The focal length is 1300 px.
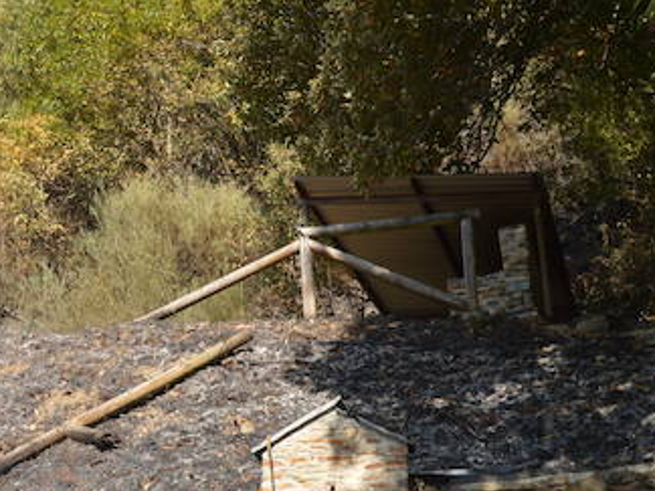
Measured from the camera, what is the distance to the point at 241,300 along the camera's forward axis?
1503 cm

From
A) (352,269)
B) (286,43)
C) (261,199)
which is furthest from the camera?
(261,199)

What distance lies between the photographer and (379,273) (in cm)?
1250

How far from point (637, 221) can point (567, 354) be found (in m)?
4.39

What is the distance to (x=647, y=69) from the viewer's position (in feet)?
33.7

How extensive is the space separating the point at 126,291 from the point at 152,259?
65 centimetres

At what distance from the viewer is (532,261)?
41.6ft

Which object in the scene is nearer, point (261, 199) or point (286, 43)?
point (286, 43)

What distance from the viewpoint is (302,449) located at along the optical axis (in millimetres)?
8645

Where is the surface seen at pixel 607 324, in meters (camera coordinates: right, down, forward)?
(2.59, 0.73, 12.38)

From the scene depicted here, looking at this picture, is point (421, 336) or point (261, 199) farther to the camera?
point (261, 199)

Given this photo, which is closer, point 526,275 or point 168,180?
point 526,275

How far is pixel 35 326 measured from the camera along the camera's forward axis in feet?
57.9

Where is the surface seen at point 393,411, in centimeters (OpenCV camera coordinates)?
(49, 126, 1002)

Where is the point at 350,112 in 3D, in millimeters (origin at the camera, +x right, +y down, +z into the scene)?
(171, -1021, 9950)

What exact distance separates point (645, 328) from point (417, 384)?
2.47 metres

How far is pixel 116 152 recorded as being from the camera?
71.0ft

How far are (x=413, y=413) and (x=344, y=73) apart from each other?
2622mm

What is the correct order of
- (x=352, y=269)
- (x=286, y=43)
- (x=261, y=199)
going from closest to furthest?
1. (x=286, y=43)
2. (x=352, y=269)
3. (x=261, y=199)

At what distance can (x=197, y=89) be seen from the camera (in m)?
20.5

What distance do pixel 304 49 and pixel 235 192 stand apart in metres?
8.04

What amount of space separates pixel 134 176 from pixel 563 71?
10.1 meters

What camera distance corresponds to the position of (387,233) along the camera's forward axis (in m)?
12.6
